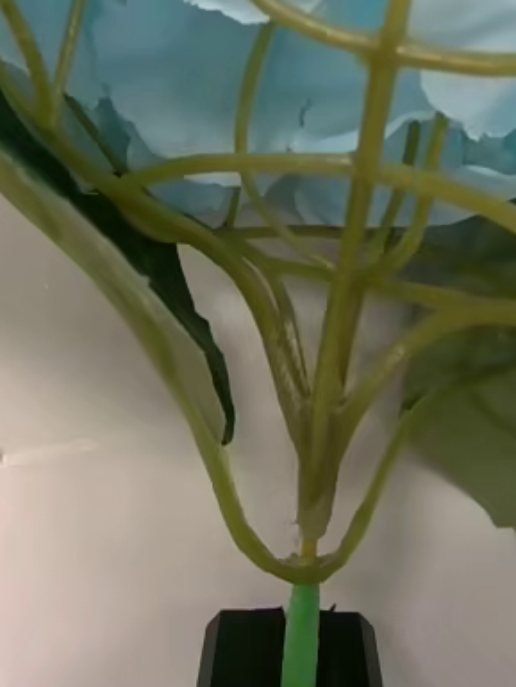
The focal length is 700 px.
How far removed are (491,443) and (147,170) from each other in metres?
0.066

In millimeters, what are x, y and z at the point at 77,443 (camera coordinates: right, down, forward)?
(-28, 15, 113)

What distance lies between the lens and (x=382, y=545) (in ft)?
0.361

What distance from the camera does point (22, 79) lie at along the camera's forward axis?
0.273 ft

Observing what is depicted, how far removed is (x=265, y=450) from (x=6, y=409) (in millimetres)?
42

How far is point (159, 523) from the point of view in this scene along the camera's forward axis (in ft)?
0.369

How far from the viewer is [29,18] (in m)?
0.079

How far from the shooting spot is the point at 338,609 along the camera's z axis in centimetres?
11.1

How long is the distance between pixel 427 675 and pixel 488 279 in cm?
6.1

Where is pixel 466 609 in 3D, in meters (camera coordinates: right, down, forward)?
(0.032, 0.041, 0.109)

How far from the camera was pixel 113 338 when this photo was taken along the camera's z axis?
113mm

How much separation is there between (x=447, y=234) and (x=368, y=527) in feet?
0.153

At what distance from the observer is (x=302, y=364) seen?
0.105 metres

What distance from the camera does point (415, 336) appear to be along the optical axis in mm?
102

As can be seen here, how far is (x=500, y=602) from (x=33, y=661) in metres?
0.073

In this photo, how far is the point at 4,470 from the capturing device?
114 millimetres

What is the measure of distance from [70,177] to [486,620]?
0.089 m

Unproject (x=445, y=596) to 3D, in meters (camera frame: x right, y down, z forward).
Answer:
(0.029, 0.039, 0.109)
